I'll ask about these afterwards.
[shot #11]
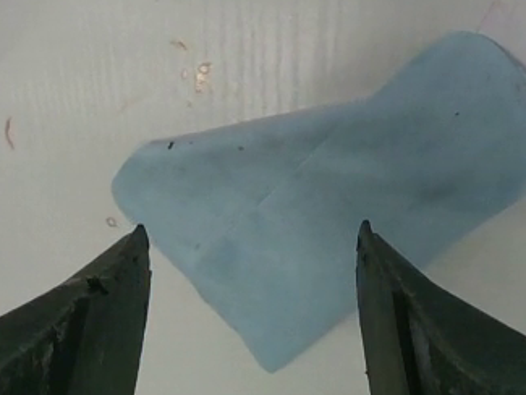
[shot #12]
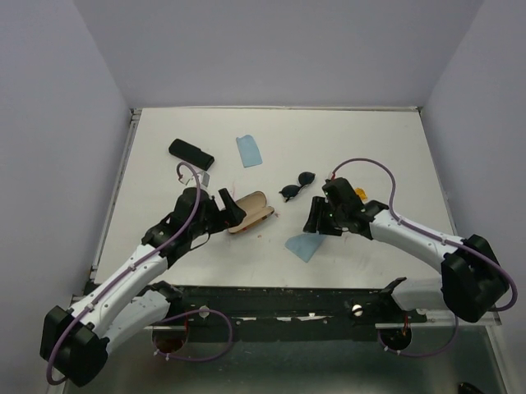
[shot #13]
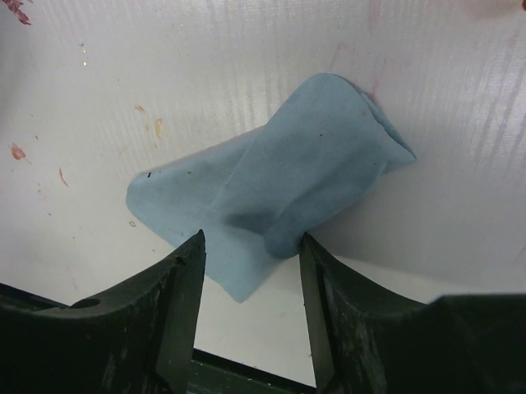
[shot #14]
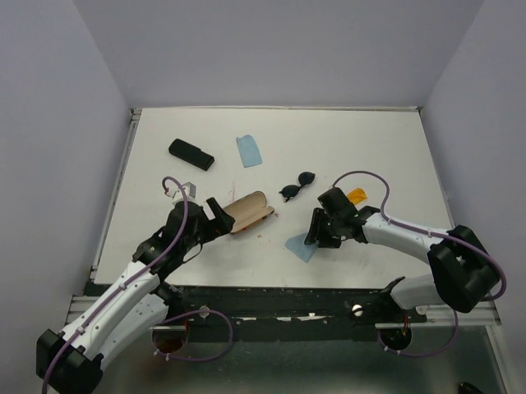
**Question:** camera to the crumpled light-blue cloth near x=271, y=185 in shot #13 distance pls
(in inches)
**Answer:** 5.5 inches from the camera.

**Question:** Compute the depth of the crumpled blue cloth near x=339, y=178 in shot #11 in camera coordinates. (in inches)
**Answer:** About 7.4 inches.

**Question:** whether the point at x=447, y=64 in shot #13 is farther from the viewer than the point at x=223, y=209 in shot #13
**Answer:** No.

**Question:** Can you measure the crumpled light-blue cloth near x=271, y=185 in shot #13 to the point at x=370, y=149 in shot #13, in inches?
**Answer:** Estimated: 1.7 inches.

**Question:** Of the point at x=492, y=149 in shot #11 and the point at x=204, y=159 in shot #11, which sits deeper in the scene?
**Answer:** It would be the point at x=204, y=159 in shot #11.

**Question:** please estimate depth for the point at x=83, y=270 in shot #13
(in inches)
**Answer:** Its depth is about 9.8 inches.

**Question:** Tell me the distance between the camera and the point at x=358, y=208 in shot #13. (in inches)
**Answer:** Its depth is about 5.1 inches.

